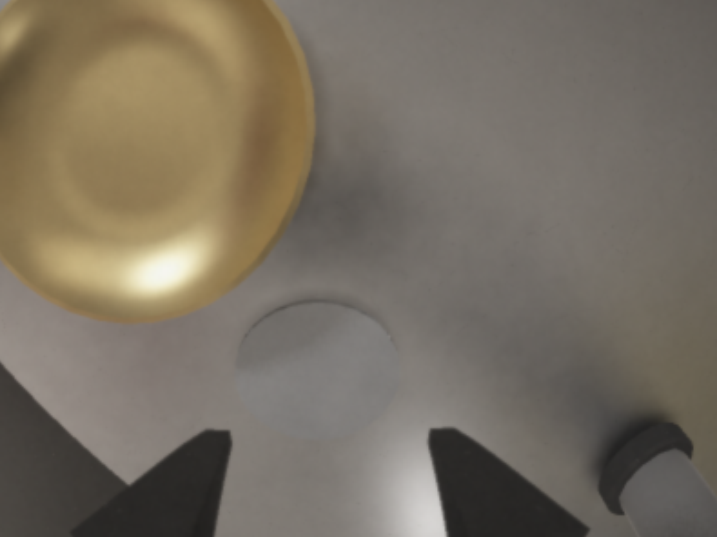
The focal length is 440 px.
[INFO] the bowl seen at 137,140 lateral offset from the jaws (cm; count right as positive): -8.5
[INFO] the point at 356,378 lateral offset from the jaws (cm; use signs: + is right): 1.5
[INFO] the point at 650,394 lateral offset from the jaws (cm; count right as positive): 23.3
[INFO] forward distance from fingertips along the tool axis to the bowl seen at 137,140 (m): 0.087
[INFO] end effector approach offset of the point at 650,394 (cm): 9.9
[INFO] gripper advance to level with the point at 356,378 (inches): 3.5
